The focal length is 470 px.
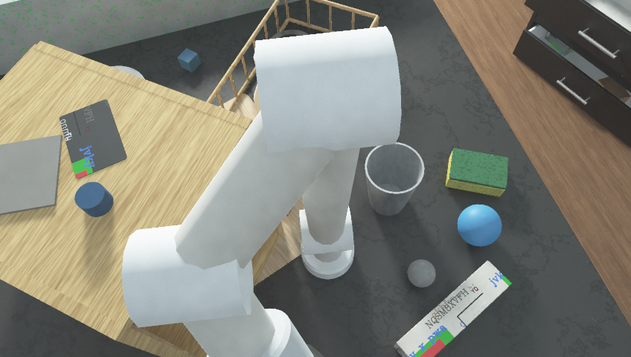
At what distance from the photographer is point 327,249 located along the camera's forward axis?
25.47 inches

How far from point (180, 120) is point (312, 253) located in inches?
10.45

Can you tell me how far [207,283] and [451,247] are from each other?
0.562 m

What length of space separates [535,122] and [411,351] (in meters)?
1.384

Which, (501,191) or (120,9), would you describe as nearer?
(501,191)

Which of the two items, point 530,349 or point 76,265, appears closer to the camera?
point 76,265

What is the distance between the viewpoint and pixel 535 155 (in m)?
1.698

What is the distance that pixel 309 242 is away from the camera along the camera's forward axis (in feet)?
2.088

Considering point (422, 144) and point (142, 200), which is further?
point (422, 144)

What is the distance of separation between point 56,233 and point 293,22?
706 mm

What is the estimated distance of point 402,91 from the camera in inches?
35.93

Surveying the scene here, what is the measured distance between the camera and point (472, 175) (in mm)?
782

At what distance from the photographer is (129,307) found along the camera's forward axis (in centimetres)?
28.4

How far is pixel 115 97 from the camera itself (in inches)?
20.44

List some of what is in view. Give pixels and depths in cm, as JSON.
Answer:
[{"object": "sponge", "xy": [477, 172], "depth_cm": 78.5}, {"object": "block", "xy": [189, 60], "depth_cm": 93.4}, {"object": "cylinder", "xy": [94, 199], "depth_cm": 43.8}, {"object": "cup", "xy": [392, 176], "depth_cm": 79.7}]

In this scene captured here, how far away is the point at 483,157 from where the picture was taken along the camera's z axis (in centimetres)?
79.8

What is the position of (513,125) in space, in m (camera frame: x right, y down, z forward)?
(0.749, -0.201, 1.761)

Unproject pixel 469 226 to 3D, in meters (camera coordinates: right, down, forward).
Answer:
(0.238, 0.074, 0.719)
